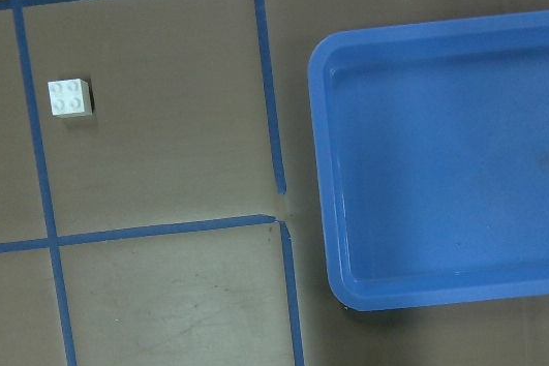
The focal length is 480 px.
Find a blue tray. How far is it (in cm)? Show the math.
Location: (467, 131)
Edges: (461, 19), (488, 298)
Apparent size = √((488 − 461)² + (298 − 19)²) = 280 px
Physical size ≈ 26.3 cm
Distance = focal length × physical size / apparent size = 480 × 26.3 / 280 = 45.1 cm
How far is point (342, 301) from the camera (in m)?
0.466
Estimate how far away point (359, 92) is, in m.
0.478
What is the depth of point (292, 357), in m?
0.504
